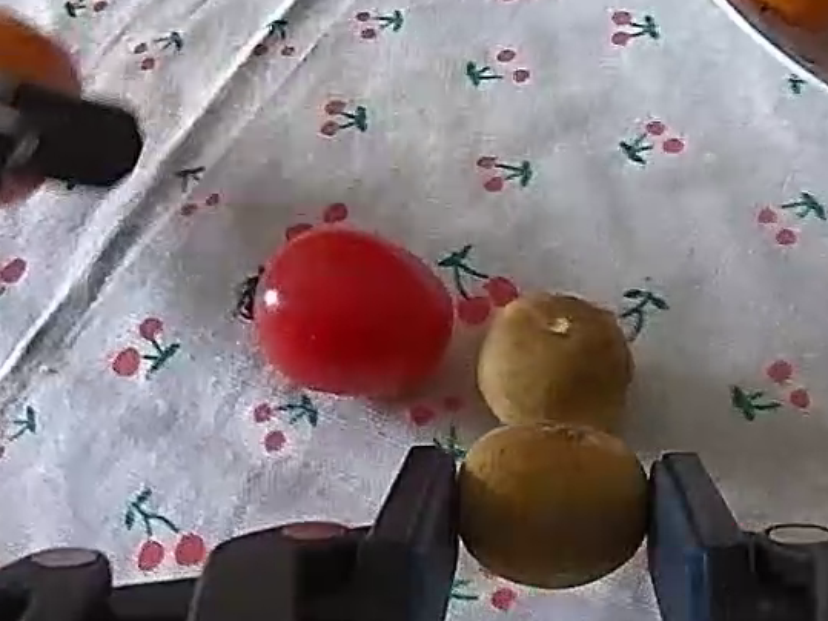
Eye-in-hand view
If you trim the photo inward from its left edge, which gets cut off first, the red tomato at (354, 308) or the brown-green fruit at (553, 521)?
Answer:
the red tomato
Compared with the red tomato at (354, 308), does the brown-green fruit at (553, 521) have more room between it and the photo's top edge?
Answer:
yes
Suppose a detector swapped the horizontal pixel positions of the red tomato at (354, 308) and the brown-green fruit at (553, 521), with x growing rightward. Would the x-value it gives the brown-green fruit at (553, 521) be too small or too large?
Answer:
too small
